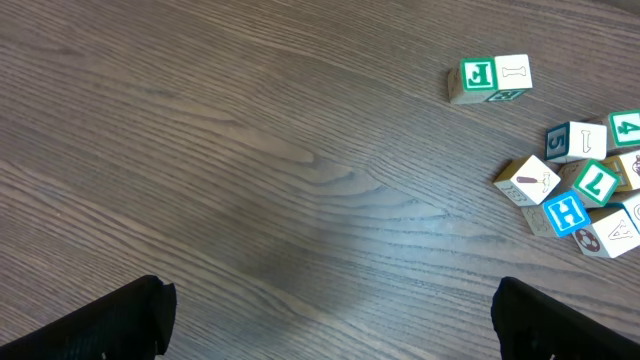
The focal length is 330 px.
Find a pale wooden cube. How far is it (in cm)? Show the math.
Location: (527, 180)
Opposite edges: (509, 165), (545, 197)
Apparent span = sqrt((545 - 509)^2 + (197 - 165)^2) = 48 px
Real span: about 3.8 cm
Distance from the camera = focal length * real span / apparent span = 330 * 3.8 / 48 = 26.1 cm
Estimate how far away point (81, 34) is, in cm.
31.9
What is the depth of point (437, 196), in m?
0.29
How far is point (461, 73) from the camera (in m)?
0.28
